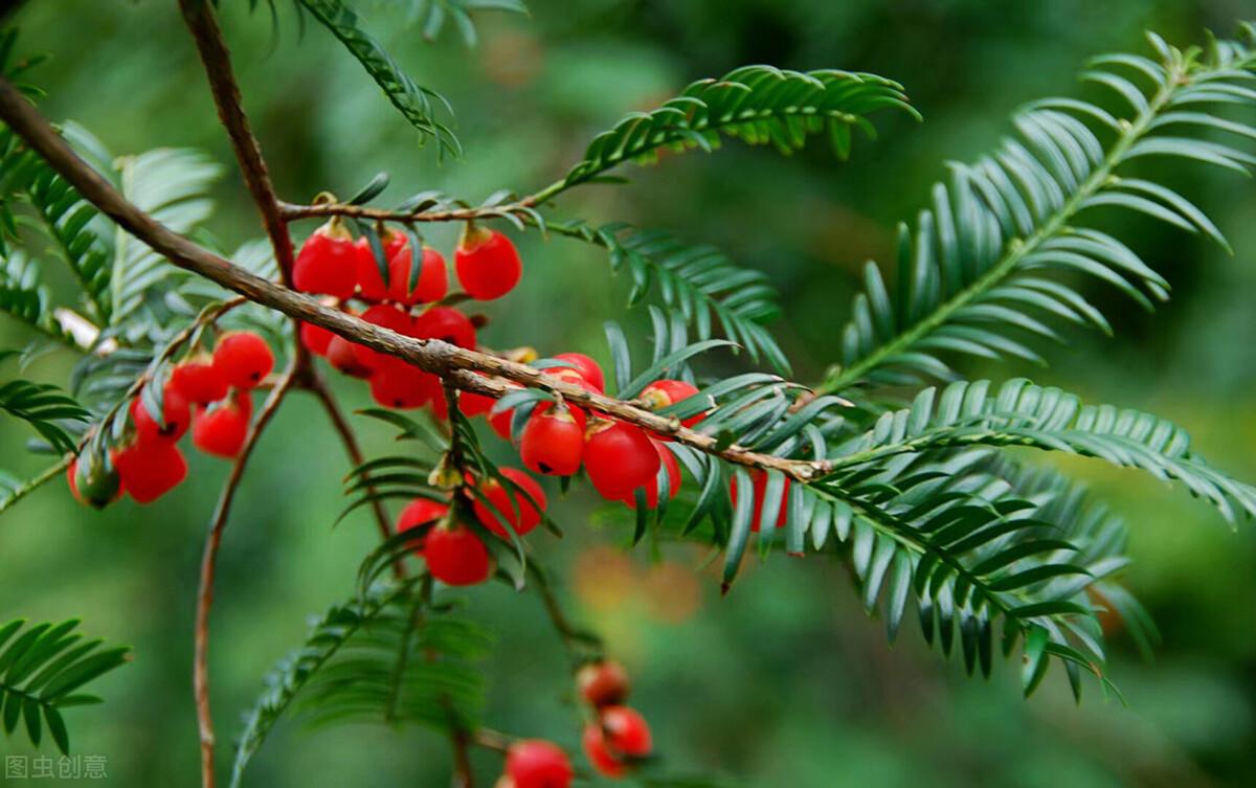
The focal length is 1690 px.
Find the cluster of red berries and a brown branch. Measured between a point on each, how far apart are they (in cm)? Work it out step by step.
Cluster of red berries: pixel (401, 301), depth ~ 24.7 cm
Brown branch: pixel (398, 215), depth ~ 23.8 cm
Offset in the image plane ~ 1.2 cm
Depth offset = 24.7 - 23.8 = 0.9 cm
Distance = sqrt(offset in the image plane**2 + depth offset**2) = sqrt(1.2**2 + 0.9**2) = 1.5 cm
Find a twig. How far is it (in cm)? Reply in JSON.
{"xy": [353, 452], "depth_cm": 27.6}
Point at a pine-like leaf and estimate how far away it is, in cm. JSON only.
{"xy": [745, 115], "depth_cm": 24.6}
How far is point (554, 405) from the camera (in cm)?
22.2
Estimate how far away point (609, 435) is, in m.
0.222
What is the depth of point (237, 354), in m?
0.258
